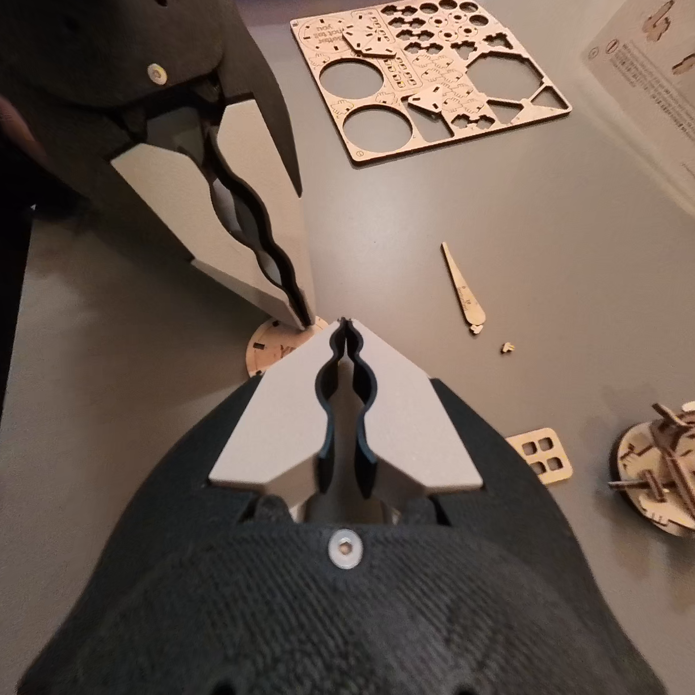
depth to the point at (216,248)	5 in
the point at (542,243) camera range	8 in
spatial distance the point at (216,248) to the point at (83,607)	5 in
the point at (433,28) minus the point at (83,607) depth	9 in
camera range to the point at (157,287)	7 in
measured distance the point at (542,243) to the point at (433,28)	9 in
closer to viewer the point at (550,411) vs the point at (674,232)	The point at (550,411)
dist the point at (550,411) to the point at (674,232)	6 in
